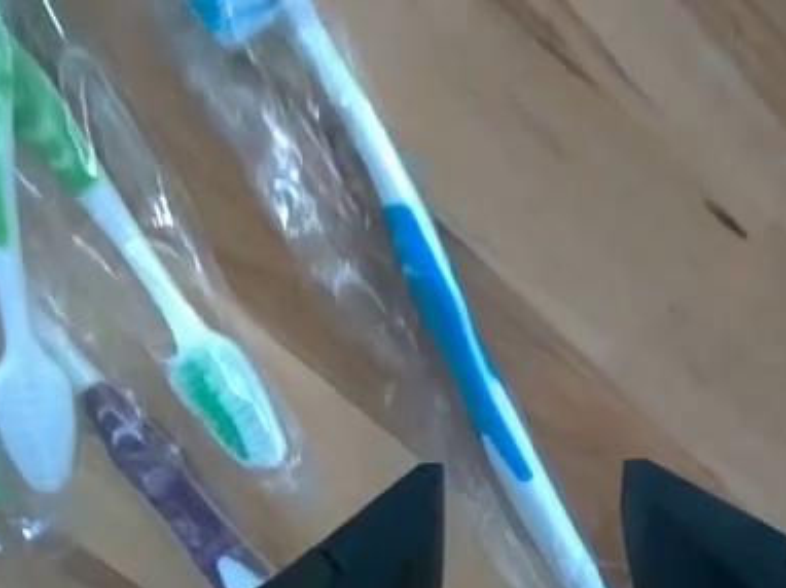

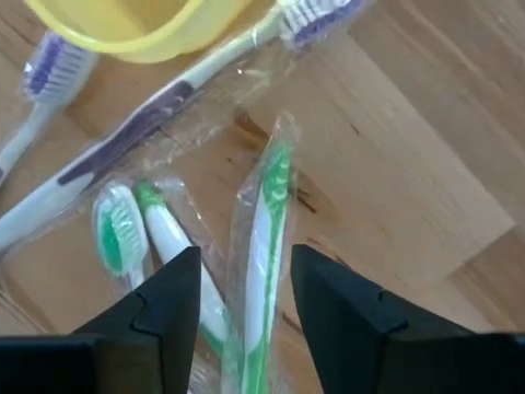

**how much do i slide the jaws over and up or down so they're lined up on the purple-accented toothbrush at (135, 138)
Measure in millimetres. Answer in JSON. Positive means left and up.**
{"left_mm": 42, "up_mm": 30}

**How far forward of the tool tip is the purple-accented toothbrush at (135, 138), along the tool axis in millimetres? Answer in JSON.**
{"estimate_mm": 35}

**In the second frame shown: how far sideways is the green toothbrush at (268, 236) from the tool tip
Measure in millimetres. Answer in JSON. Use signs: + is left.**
{"left_mm": -8}

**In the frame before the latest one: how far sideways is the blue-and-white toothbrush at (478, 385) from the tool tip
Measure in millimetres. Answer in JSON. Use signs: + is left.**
{"left_mm": 11}

